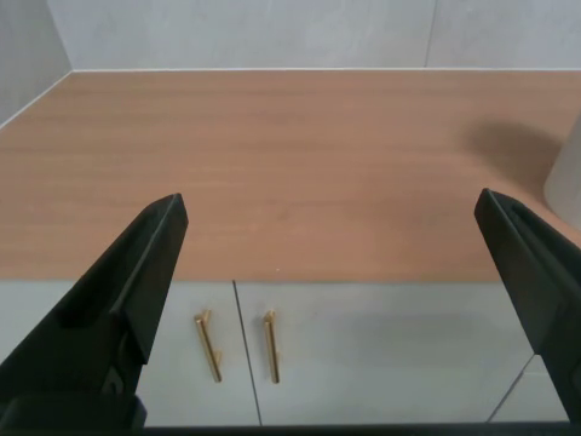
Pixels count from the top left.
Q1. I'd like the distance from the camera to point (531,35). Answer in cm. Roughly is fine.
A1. Approximately 80 cm.

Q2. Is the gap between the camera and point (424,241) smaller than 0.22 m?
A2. Nope.

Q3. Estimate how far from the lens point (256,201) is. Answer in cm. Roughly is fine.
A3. Approximately 52 cm.

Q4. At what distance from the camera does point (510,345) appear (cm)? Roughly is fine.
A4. Approximately 51 cm.

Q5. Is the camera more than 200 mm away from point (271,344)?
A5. Yep.

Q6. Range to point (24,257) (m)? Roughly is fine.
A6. Approximately 0.46 m.

